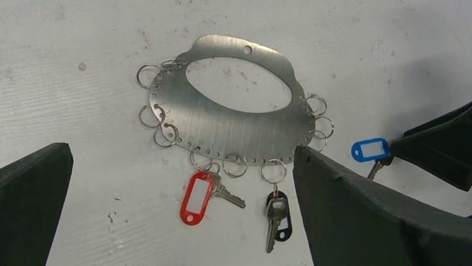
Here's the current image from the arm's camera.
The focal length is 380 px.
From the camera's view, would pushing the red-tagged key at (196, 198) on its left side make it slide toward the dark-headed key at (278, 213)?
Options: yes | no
yes
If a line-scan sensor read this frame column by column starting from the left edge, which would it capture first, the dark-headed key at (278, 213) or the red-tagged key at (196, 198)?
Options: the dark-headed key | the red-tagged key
the red-tagged key
